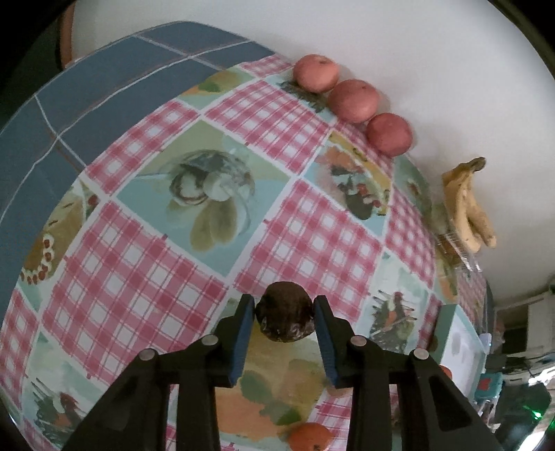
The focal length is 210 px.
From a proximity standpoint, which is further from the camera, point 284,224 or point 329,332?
point 284,224

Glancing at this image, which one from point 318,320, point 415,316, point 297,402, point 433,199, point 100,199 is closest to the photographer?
point 318,320

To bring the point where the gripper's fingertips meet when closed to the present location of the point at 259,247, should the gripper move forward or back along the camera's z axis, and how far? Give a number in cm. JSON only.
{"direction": "forward", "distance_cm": 3.9}

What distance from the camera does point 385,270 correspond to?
220mm

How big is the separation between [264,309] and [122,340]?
4.21 inches

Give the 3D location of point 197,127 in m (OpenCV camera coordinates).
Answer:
(-0.083, -0.115, 0.176)

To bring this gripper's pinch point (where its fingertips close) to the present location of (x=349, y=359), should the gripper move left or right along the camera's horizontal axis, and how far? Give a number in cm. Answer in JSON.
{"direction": "right", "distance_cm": 2.5}

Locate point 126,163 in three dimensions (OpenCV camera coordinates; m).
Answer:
(-0.134, -0.070, 0.139)

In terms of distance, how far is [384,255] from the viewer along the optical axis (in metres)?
0.225

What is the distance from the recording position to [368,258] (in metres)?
0.214

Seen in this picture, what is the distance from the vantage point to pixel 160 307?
0.127 meters

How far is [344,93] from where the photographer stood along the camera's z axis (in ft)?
0.800

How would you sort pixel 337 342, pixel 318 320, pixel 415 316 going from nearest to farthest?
1. pixel 337 342
2. pixel 318 320
3. pixel 415 316

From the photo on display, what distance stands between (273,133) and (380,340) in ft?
0.821

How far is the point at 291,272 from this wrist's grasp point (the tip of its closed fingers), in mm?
47

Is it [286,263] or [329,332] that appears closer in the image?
[329,332]

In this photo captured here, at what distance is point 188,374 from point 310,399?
14.5 cm

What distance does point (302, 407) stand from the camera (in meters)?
0.144

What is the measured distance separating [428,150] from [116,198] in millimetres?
491

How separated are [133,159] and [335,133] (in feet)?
0.801

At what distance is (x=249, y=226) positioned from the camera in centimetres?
17.1

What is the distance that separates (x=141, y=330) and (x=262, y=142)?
199 mm

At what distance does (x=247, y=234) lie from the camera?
0.169m

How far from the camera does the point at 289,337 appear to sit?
11.3 cm

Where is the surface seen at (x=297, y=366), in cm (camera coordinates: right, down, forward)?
(1.3, 10.0, 15.4)

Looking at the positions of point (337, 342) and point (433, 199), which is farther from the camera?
point (433, 199)

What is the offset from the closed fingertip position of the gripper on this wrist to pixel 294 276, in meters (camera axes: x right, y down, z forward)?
(0.011, -0.008, 0.045)
